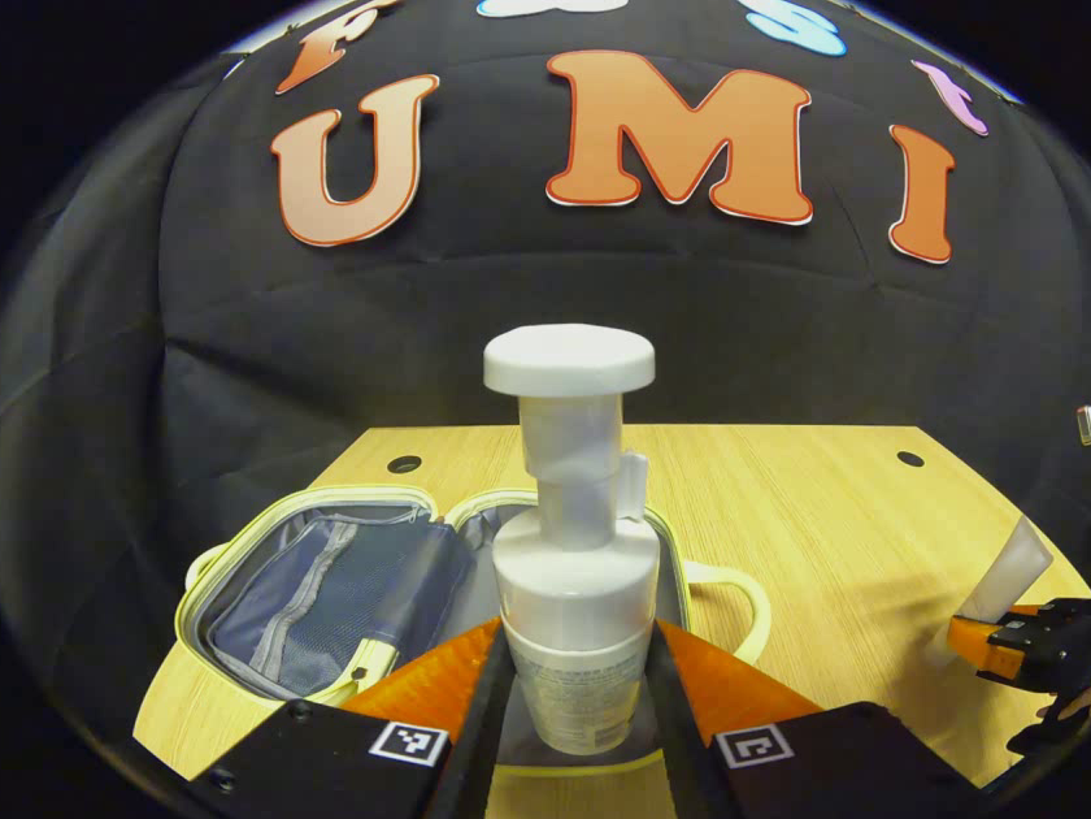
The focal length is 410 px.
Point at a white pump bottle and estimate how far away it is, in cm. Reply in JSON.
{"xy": [574, 549], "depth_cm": 10.2}
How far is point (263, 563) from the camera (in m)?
0.356
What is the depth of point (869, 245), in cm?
46.6
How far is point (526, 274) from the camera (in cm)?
53.5
